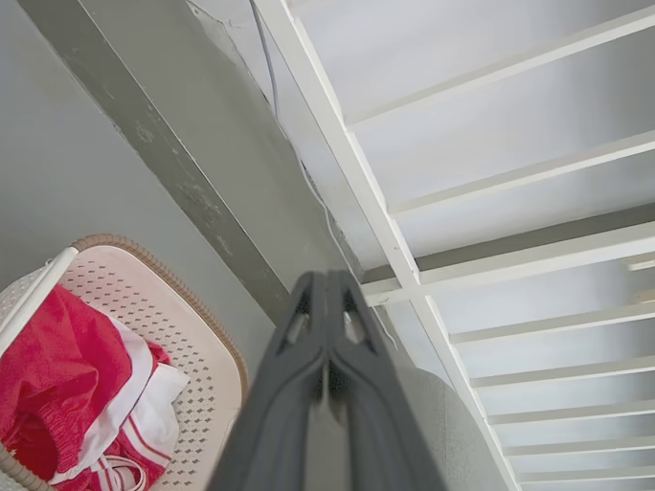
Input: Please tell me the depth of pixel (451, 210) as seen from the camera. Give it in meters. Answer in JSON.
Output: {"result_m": 1.123}
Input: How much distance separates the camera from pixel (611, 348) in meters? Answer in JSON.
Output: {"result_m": 1.148}
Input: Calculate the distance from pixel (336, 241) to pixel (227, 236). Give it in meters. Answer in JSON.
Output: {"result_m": 0.374}
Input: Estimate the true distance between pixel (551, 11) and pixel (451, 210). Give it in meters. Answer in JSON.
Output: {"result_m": 0.447}
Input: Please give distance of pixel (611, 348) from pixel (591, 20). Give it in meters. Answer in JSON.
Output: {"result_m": 0.756}
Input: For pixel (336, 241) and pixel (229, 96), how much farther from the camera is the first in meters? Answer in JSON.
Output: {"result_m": 0.271}
